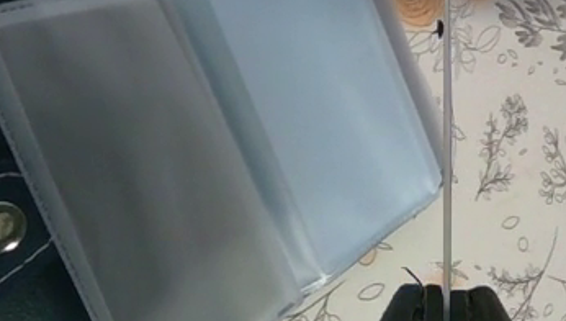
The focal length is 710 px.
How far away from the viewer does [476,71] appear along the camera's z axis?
27.6 centimetres

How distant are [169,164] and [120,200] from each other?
0.052 feet

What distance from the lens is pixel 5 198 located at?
0.15 m

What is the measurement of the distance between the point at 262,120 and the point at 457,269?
0.336 feet

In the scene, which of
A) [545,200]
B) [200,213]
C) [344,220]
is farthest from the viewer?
[545,200]

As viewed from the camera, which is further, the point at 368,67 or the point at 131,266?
the point at 368,67

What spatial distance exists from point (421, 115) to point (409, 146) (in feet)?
0.08

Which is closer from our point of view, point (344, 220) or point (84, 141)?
point (84, 141)

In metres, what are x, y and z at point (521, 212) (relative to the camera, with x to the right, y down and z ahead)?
(0.097, 0.022, 0.283)

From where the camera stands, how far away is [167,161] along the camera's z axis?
0.17 m

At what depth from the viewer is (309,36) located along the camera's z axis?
20.9 centimetres

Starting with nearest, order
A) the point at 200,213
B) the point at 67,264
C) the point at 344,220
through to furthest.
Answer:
the point at 67,264 < the point at 200,213 < the point at 344,220

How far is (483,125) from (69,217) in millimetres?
174

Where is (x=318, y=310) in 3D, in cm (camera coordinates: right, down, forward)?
(1.1, 4.4, 21.9)

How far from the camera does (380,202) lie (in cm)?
21.9

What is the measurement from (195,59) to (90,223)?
5.3cm

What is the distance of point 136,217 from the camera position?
16.3 cm

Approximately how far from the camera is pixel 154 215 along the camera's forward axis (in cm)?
16.7

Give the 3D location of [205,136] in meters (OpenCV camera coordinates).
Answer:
(-0.018, -0.006, 0.184)

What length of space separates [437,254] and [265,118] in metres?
0.09

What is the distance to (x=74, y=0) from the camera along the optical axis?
0.16 meters

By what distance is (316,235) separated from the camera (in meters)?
0.21

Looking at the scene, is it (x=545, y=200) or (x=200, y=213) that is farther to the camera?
(x=545, y=200)
